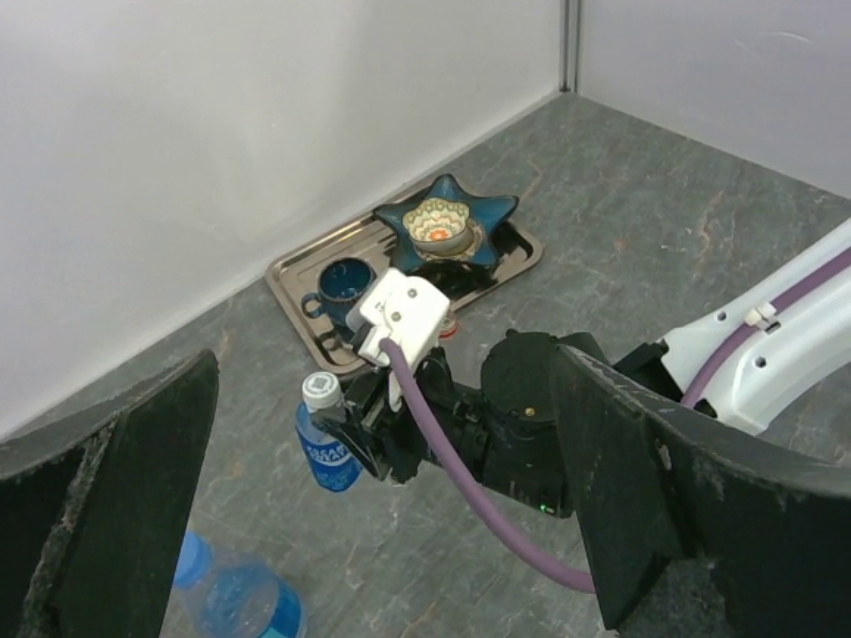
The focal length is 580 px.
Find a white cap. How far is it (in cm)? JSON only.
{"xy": [319, 388], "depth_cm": 43.8}
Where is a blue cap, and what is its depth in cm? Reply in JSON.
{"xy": [196, 553], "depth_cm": 38.6}
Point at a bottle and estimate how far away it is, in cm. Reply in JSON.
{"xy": [337, 469], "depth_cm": 46.6}
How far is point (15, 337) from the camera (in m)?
0.731
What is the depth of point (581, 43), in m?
1.044
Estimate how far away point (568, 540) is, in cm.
54.3
